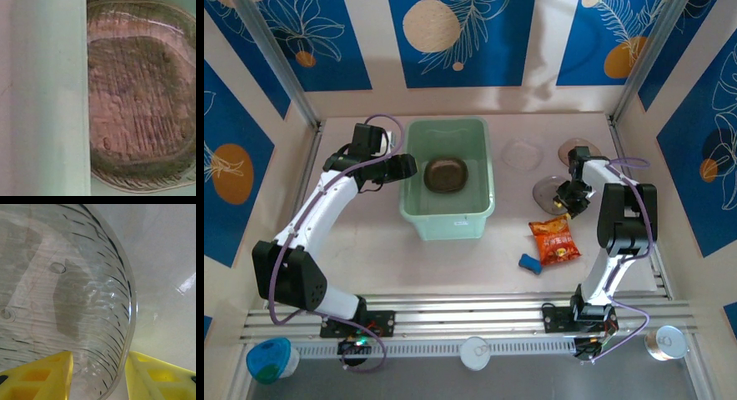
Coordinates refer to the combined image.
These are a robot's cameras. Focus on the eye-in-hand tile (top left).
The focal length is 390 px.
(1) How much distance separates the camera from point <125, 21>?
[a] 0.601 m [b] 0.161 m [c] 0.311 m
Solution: [c]
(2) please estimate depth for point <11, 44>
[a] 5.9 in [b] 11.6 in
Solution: [b]
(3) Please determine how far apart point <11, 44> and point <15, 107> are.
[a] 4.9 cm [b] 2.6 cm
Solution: [a]
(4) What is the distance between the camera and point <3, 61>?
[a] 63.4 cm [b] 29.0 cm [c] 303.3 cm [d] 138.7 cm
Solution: [b]
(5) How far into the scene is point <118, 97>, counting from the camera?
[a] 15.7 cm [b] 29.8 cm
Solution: [b]
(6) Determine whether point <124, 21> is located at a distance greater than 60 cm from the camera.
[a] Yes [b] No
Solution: [b]
